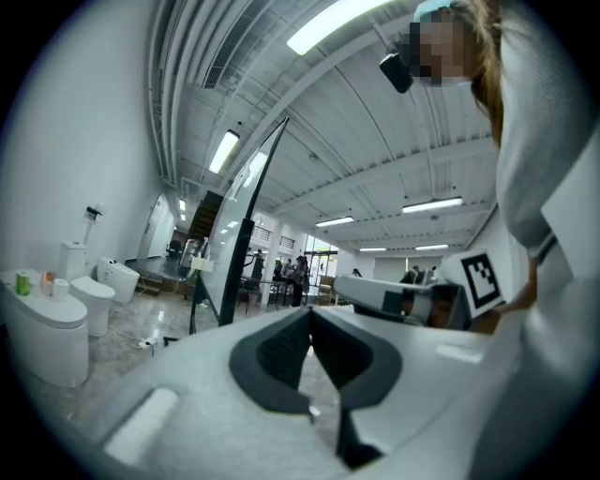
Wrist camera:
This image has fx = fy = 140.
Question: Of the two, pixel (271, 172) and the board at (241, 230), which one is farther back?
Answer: Pixel (271, 172).

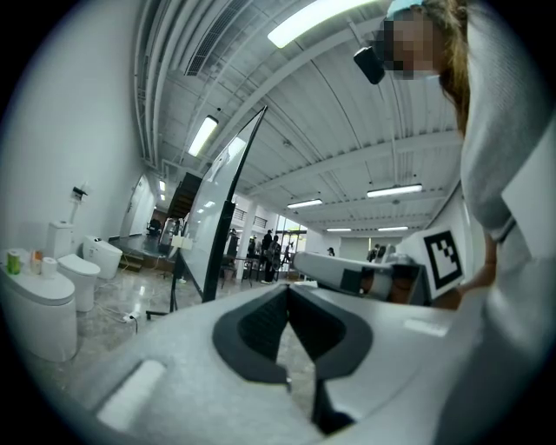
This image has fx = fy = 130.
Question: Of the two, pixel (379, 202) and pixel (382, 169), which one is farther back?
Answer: Pixel (379, 202).

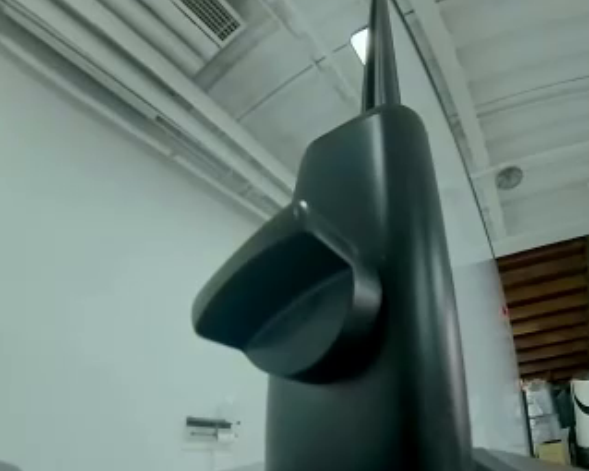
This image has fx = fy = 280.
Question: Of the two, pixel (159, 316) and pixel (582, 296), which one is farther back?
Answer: Pixel (582, 296).

